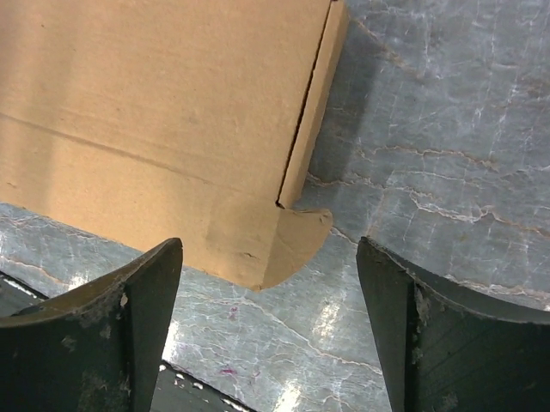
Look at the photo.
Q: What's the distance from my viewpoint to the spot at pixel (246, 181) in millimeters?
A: 155 mm.
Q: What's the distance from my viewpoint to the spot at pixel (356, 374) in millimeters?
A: 214 mm.
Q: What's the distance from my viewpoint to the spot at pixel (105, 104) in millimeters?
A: 165 mm.
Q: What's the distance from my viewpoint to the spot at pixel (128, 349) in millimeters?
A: 94 mm.
